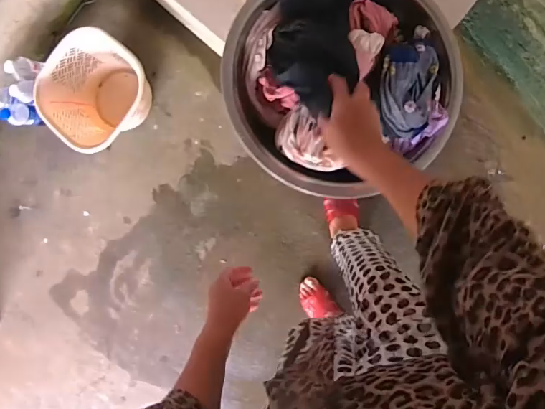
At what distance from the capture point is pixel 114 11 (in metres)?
1.222

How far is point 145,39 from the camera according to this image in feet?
4.006

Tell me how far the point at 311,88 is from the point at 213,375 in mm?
415

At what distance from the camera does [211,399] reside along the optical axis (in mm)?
503

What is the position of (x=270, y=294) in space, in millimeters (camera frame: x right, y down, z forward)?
(-8, 274, 1319)

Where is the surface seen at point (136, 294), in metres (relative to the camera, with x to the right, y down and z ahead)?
(-0.433, 0.304, 1.370)

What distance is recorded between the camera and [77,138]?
1.024 meters

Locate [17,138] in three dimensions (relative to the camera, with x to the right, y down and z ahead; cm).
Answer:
(-85.5, -17.1, 129.3)

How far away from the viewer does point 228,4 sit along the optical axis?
866 millimetres

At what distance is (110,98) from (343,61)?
84.4cm

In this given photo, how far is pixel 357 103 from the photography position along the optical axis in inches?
22.42

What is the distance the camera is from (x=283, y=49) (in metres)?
0.701

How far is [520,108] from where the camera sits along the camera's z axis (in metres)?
1.228

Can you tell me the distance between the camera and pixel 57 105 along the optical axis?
104.6 cm
